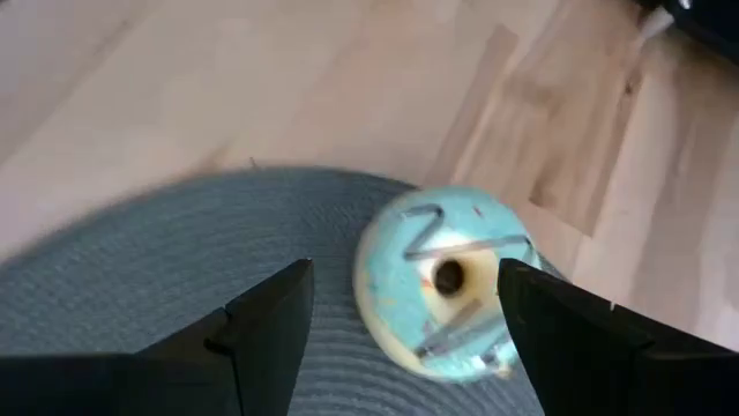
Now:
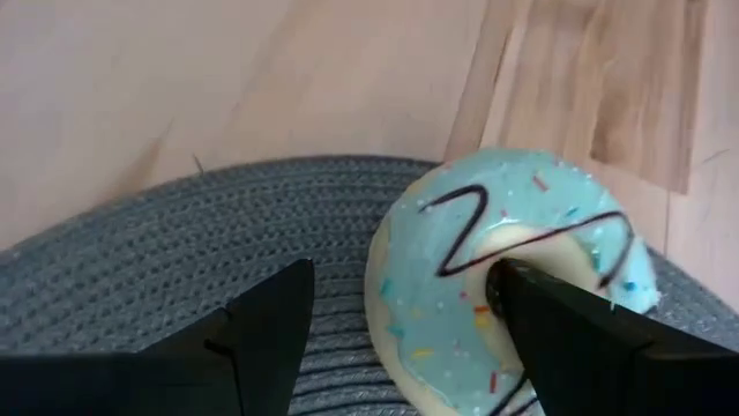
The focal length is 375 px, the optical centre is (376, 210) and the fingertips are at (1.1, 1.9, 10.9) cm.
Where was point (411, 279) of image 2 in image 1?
[387, 258]
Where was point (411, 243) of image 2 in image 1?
[390, 236]
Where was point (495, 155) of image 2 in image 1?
[454, 192]
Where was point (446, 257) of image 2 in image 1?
[410, 247]
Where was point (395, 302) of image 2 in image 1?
[375, 271]
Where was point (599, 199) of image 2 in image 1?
[513, 226]
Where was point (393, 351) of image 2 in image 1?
[368, 299]
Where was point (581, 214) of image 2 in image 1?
[499, 234]
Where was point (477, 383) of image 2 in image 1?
[416, 325]
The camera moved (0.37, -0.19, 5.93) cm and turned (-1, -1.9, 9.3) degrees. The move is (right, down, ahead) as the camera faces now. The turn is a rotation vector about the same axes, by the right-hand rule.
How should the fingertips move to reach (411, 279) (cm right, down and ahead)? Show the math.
Same point in image 1: (387, 258)
Lens distortion: small
With the camera's turn undone = (387, 258) rotated by (1, 1.9, -9.3) degrees = (406, 248)
Parallax in y = 248 - 279 = -31 px
Pixels from centre = 248 - 210 = 38 px
Depth = (focal length * move down - pixels from centre * move ahead) / parallax = (375 * (-0.19) - 38 * 5.93) / (-31) = (-71.25 - 225.34) / (-31) = -296.59 / (-31) = 9.6 cm
Right of the camera = (x - centre x) * depth / focal length = (411 - 376) * 9.6 / 375 = 0.9 cm
Down from the camera = (y - centre y) * depth / focal length = (279 - 210) * 9.6 / 375 = 1.8 cm
Offset = (right, down, depth) - fingertips = (0.9, 1.8, 9.6) - (1.1, 1.9, 10.9) = (-0.2, -0.1, -1.3) cm
If I closed now, would that point be between the fingertips? yes
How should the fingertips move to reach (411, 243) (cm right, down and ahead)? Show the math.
Same point in image 1: (390, 236)
Lens distortion: small
With the camera's turn undone = (390, 236) rotated by (1, 1.9, -9.3) degrees = (406, 226)
Parallax in y = 226 - 243 = -17 px
Pixels from centre = 226 - 210 = 16 px
Depth = (focal length * move down - pixels from centre * move ahead) / parallax = (375 * (-0.19) - 16 * 5.93) / (-17) = (-71.25 - 94.88) / (-17) = -166.13 / (-17) = 9.8 cm
Right of the camera = (x - centre x) * depth / focal length = (411 - 376) * 9.8 / 375 = 0.9 cm
Down from the camera = (y - centre y) * depth / focal length = (243 - 210) * 9.8 / 375 = 0.9 cm
Offset = (right, down, depth) - fingertips = (0.9, 0.9, 9.8) - (1.1, 1.9, 10.9) = (-0.2, -1.0, -1.1) cm
If I closed now, would that point be between the fingertips? maybe
